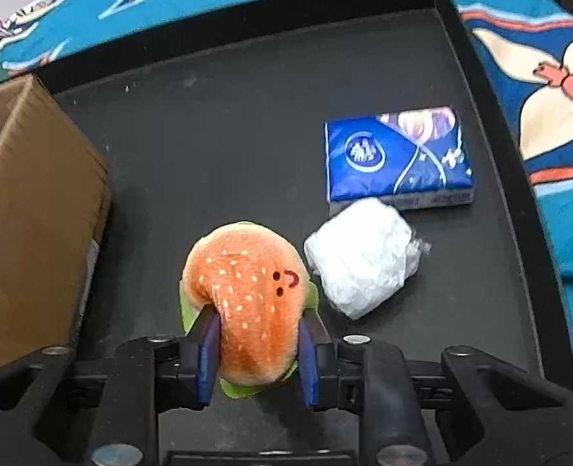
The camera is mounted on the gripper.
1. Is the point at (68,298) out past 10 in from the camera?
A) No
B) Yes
A
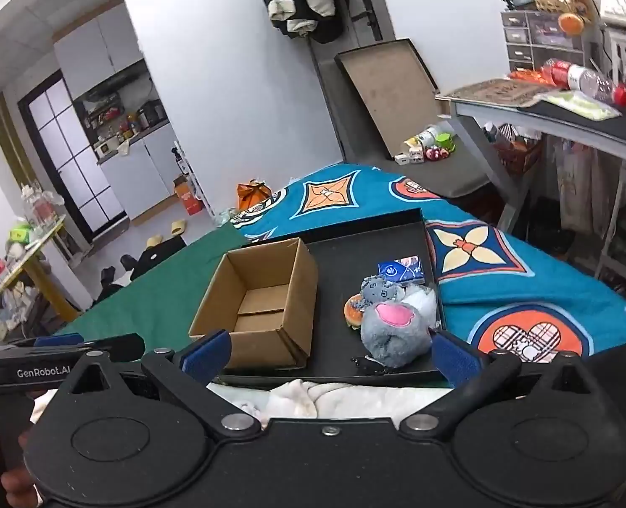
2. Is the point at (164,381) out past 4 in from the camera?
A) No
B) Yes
A
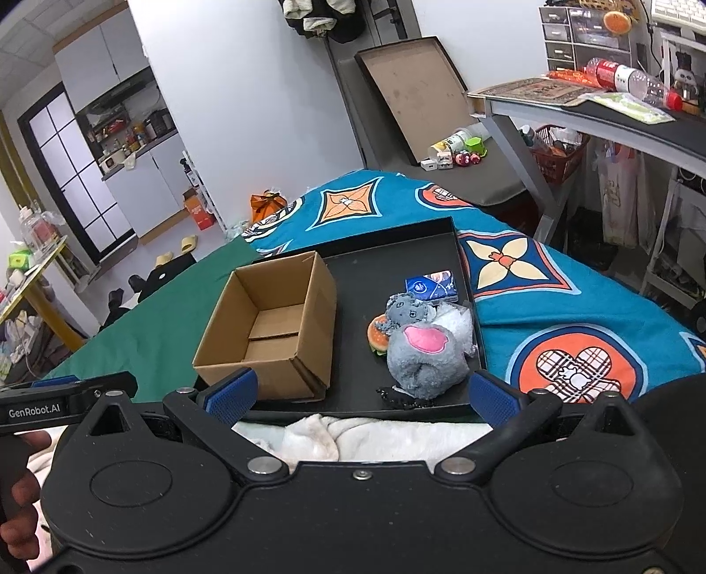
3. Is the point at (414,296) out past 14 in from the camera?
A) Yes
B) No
A
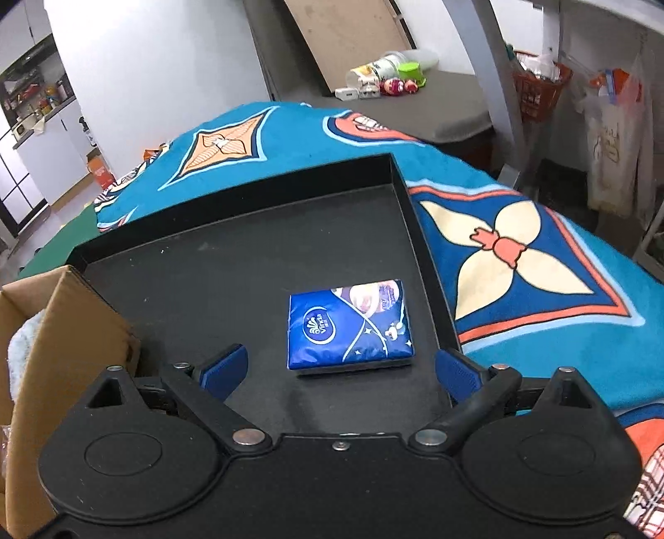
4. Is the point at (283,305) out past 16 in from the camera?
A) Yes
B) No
B
